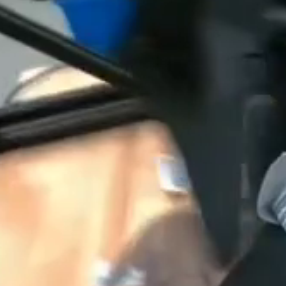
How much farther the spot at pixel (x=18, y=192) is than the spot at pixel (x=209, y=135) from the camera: 0.483m.
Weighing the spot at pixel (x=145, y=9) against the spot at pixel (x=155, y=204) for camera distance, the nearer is the spot at pixel (x=145, y=9).
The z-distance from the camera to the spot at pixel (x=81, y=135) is 0.663m.
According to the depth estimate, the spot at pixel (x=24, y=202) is 0.599m from the camera.
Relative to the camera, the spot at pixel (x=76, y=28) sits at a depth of 2.281m.
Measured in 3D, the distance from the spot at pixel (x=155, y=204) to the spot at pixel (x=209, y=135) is 0.400m.
